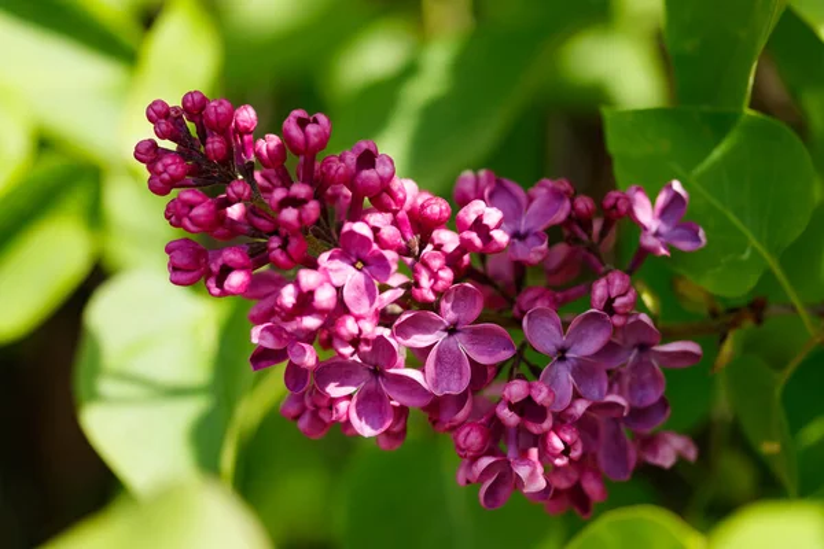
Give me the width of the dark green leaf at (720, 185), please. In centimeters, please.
around 2.7 cm
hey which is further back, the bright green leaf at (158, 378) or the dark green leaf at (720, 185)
the bright green leaf
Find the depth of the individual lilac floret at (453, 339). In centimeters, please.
around 20.7 cm
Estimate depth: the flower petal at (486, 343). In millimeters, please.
around 207 mm
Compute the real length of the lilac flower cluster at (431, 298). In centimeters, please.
around 9.1 cm
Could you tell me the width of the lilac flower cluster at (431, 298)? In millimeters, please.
around 41 mm
